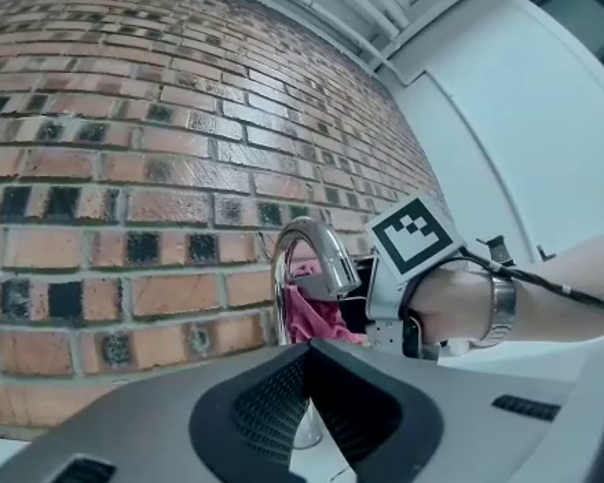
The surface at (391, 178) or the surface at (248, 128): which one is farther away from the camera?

The surface at (391, 178)

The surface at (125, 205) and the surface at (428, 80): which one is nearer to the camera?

The surface at (125, 205)

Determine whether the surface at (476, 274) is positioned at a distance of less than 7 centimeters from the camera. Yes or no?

No

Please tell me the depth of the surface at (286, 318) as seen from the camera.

About 24 centimeters

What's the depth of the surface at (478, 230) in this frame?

About 108 centimeters

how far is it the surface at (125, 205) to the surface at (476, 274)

About 41 centimeters

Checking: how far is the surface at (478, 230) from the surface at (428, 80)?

About 125 centimeters

